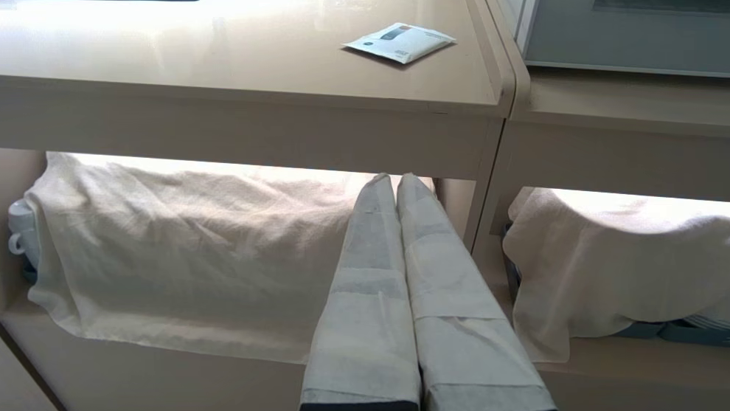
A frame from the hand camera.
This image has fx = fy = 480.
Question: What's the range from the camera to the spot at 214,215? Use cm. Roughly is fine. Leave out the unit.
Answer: 85

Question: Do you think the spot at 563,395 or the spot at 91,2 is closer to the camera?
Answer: spot at 91,2

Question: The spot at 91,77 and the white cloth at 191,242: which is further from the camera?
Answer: white cloth at 191,242

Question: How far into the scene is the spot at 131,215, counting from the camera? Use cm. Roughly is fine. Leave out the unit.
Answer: 86

